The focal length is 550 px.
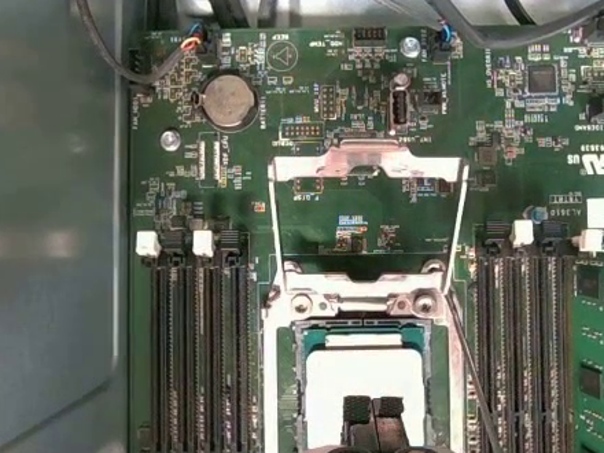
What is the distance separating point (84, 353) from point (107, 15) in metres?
0.121

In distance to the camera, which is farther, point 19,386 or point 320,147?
point 320,147

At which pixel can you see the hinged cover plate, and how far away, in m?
(367,162), 0.162 m

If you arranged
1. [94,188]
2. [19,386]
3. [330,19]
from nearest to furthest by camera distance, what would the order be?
[19,386], [94,188], [330,19]

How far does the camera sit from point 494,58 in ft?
0.679

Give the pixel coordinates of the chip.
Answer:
[367, 364]

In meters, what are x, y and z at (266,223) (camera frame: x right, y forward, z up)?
(-0.013, 0.213, 0.001)

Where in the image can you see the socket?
[358, 304]

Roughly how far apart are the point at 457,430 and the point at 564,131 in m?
0.123

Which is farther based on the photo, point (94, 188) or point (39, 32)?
point (94, 188)

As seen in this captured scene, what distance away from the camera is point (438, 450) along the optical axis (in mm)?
119

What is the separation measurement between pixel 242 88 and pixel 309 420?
12.7 cm

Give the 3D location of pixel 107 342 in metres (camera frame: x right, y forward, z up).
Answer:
(-0.071, 0.206, -0.042)

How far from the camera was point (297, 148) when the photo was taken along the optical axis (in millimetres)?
212

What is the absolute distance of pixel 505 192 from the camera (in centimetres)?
20.6

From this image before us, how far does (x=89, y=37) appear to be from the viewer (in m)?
0.190

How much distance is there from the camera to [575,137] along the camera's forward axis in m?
0.204

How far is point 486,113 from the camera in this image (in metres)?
0.207

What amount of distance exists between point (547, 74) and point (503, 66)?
0.057 ft

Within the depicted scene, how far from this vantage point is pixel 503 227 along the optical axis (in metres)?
0.199
